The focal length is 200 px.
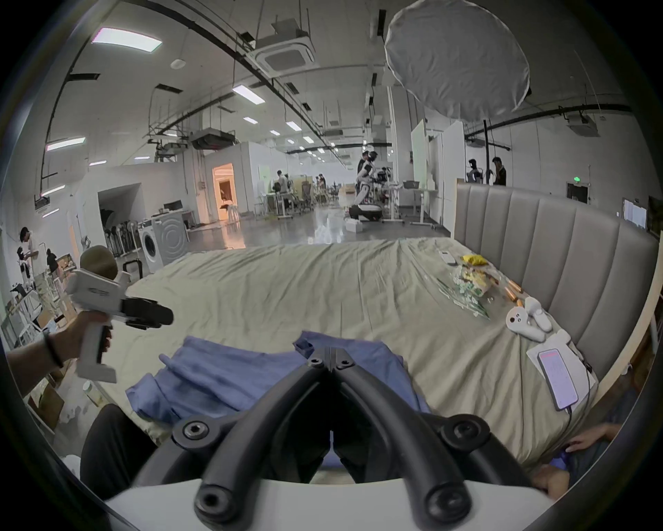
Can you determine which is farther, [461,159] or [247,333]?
[461,159]

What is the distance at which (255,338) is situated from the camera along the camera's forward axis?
44.2 cm

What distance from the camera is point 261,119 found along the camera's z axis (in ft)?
16.618

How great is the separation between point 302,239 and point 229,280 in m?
2.402

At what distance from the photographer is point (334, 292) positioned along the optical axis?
2.034ft

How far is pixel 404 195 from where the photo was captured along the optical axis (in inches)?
185.30

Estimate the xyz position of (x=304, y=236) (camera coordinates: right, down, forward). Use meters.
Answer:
(-0.467, -0.501, 3.279)

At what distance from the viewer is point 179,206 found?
4.870 m

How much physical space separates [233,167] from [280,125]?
2101mm

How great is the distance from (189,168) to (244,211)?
2.588 metres

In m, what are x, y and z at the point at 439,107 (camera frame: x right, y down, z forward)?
(0.648, -0.954, 0.806)

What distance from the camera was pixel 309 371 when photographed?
8.2 centimetres

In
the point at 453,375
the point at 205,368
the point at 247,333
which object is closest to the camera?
the point at 453,375

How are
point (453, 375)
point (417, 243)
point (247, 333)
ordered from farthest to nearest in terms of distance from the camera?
point (417, 243)
point (247, 333)
point (453, 375)

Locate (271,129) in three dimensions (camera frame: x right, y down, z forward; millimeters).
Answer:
(-2007, -4582, 5376)

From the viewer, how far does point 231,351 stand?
0.394m

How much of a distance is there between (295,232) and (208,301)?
3.089 metres

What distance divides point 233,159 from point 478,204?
22.227 ft

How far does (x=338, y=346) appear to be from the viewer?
40.8 cm

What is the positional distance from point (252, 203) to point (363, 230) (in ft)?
13.976

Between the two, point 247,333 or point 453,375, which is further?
point 247,333

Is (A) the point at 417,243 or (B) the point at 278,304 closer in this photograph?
(B) the point at 278,304

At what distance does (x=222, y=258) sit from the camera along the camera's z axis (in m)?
1.023
